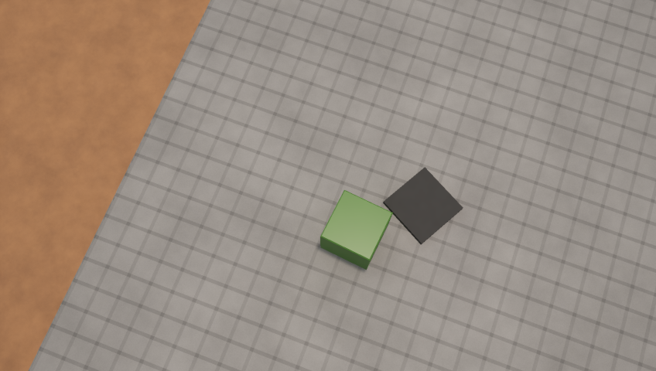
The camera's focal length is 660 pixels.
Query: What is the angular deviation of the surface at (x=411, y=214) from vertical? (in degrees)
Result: 90 deg
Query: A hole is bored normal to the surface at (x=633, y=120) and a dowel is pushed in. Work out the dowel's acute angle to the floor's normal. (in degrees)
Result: 0 deg
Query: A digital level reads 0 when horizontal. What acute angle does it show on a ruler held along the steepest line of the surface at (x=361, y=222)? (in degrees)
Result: 0 deg
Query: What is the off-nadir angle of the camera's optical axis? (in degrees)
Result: 17 deg
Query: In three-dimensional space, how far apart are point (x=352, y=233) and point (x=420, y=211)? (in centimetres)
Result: 8 centimetres
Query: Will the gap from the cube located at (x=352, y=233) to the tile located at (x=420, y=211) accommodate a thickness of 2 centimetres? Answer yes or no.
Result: No
